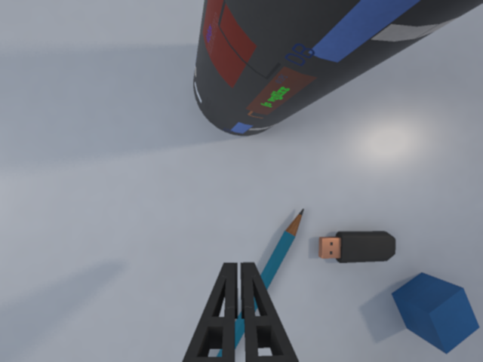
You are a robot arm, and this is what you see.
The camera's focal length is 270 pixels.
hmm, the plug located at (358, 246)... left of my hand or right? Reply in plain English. With the gripper as reference, the plug located at (358, 246) sits to the right.
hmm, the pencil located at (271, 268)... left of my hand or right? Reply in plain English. With the gripper as reference, the pencil located at (271, 268) sits to the right.
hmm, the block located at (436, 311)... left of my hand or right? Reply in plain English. With the gripper as reference, the block located at (436, 311) sits to the right.
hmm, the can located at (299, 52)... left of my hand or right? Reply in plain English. With the gripper as reference, the can located at (299, 52) sits to the right.
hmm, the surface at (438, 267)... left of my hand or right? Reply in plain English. With the gripper as reference, the surface at (438, 267) sits to the right.
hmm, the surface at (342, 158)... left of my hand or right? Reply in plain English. With the gripper as reference, the surface at (342, 158) sits to the right.
